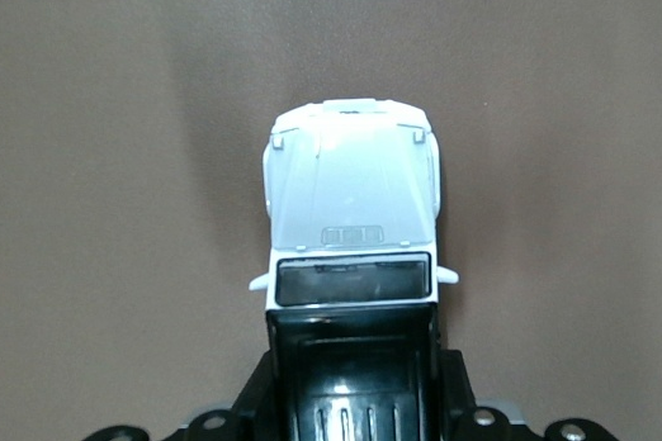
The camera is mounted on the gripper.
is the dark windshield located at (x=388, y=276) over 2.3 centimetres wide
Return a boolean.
false

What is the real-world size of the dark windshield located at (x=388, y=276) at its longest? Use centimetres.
3.9 centimetres

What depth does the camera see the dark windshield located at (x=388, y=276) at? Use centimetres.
12.8 centimetres

